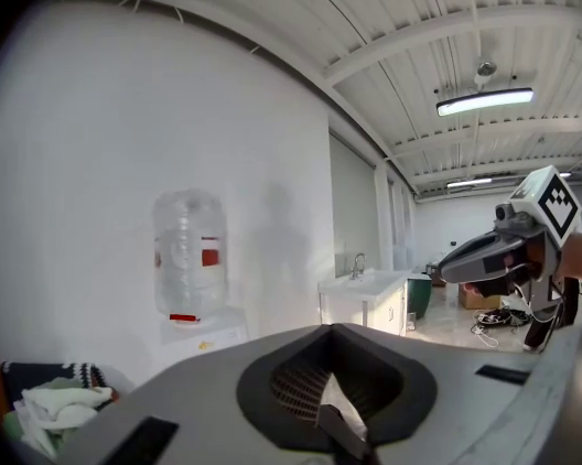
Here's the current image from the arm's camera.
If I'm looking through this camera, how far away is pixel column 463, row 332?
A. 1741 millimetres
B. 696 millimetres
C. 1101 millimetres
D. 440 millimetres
C. 1101 millimetres
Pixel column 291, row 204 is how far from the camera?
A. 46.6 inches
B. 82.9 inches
A. 46.6 inches
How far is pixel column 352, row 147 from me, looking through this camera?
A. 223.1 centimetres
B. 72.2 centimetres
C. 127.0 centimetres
A. 223.1 centimetres
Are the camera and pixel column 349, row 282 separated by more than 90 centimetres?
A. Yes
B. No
A. Yes
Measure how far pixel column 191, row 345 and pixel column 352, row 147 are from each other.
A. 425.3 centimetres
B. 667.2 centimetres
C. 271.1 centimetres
C. 271.1 centimetres
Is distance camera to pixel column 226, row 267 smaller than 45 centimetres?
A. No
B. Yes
A. No
